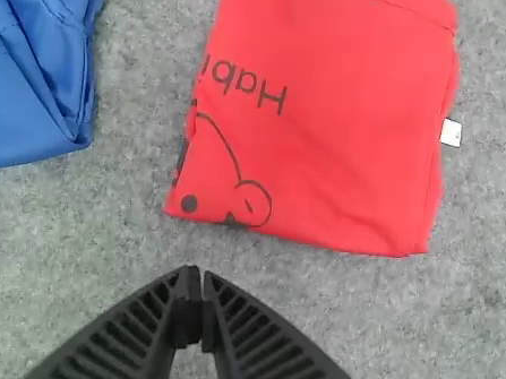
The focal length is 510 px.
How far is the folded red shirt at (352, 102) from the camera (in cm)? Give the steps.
Physical size ~ 14.2 cm
Endpoints: (203, 65), (442, 125)
Size in the image = sqrt((442 - 203)**2 + (125 - 65)**2) = 246 px
Distance from the camera = focal length * physical size / size in the image = 510 * 14.2 / 246 = 29.4 cm
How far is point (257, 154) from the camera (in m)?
0.286
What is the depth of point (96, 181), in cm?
28.1
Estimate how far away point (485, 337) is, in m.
0.326
